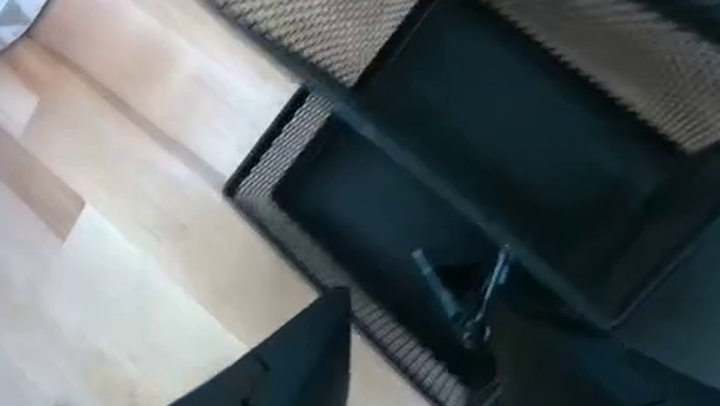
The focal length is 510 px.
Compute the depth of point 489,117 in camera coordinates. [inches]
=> 6.7 inches
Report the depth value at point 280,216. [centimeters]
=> 18.2 centimeters
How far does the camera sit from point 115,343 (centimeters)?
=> 23.1 centimeters
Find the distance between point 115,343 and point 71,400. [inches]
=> 1.5 inches
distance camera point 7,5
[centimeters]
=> 23.6 centimeters
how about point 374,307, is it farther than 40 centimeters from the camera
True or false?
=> false
